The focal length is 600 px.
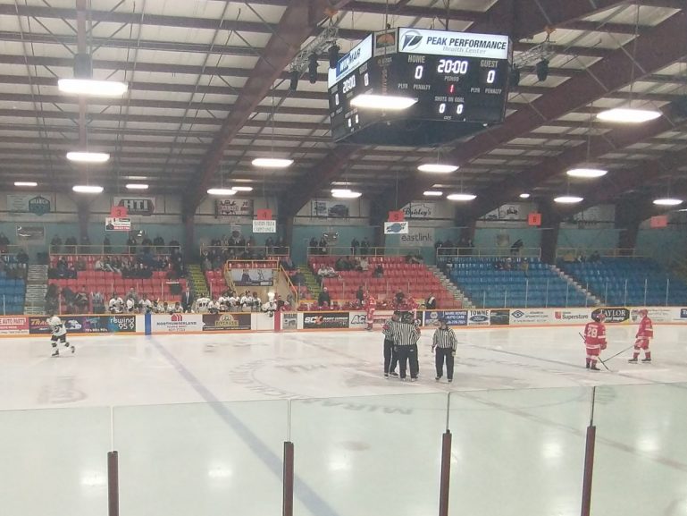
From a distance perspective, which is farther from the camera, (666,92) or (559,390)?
(666,92)

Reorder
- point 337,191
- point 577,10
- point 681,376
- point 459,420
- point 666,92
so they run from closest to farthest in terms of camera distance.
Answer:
1. point 459,420
2. point 577,10
3. point 681,376
4. point 666,92
5. point 337,191

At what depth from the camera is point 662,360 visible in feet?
50.8

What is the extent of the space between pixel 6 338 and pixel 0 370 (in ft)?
22.4

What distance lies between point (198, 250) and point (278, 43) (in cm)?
1881

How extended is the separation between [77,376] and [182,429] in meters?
9.35

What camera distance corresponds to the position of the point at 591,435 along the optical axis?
5.07 m

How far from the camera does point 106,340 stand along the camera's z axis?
1914 cm

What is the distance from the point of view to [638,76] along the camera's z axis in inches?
570

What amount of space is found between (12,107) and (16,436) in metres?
17.3

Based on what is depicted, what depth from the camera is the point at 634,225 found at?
1370 inches

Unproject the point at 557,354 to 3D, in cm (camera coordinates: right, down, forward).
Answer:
(607, 273, 1665)

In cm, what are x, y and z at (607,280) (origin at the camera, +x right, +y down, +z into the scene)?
(1372, 116, 3051)

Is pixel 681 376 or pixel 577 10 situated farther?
pixel 681 376

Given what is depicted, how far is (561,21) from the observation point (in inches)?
454

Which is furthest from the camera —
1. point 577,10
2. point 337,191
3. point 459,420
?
point 337,191

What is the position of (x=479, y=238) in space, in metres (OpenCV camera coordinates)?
(8.03, -1.16, 34.97)

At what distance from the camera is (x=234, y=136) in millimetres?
20574

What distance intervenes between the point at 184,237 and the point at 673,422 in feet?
91.5

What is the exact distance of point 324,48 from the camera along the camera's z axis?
12626 mm

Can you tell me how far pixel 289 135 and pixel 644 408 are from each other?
1860 cm

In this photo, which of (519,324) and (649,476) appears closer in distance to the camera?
(649,476)

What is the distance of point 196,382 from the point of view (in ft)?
40.2
